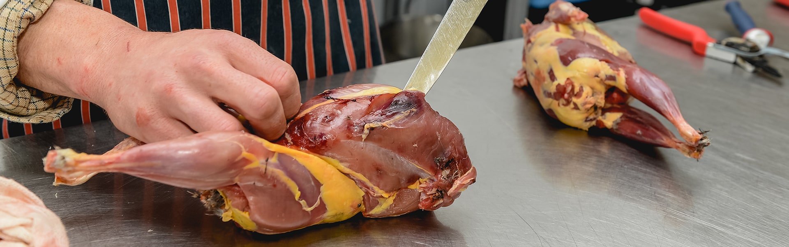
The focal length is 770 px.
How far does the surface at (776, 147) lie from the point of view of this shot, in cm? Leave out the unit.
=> 66.6
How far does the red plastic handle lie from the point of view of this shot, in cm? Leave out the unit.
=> 90.1
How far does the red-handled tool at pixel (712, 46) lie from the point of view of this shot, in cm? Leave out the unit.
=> 84.9
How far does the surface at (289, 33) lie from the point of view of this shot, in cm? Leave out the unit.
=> 73.8
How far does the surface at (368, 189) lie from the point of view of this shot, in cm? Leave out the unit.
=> 51.1
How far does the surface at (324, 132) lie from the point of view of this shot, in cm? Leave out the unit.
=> 50.0
